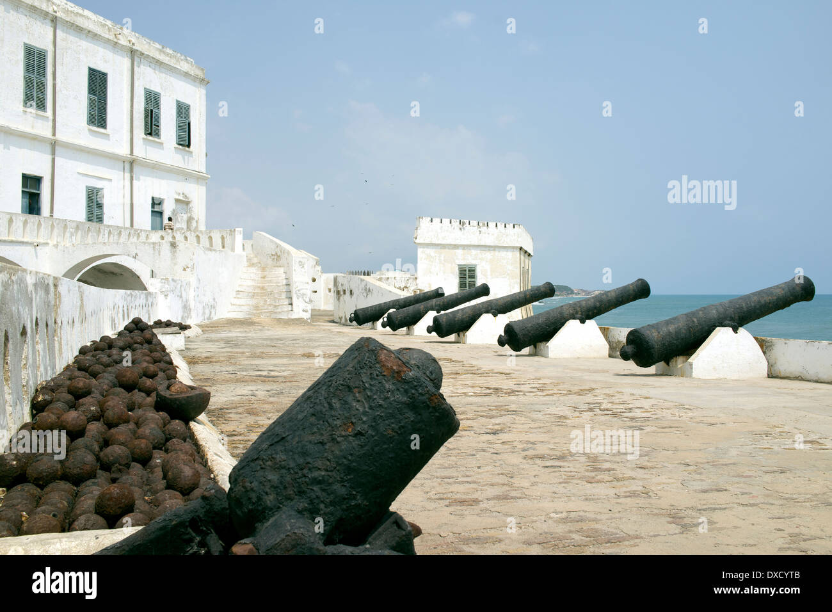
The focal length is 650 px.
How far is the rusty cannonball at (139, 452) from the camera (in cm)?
355.9
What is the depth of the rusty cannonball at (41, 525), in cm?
252.3
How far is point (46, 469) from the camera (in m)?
3.12
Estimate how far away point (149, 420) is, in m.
4.09
